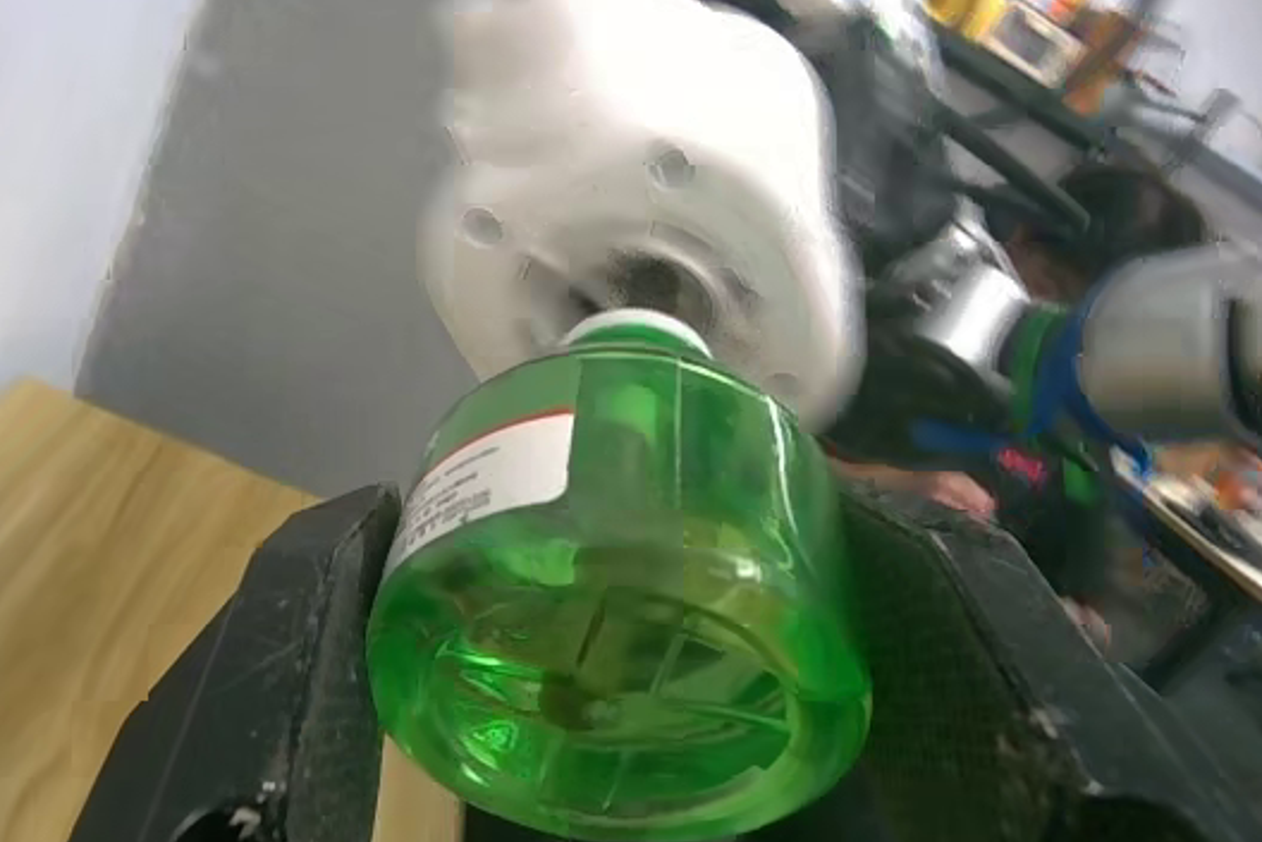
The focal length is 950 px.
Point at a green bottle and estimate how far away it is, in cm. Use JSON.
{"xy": [613, 654], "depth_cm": 7.9}
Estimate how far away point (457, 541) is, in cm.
7.5
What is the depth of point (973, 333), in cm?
28.8
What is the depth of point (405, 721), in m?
0.086
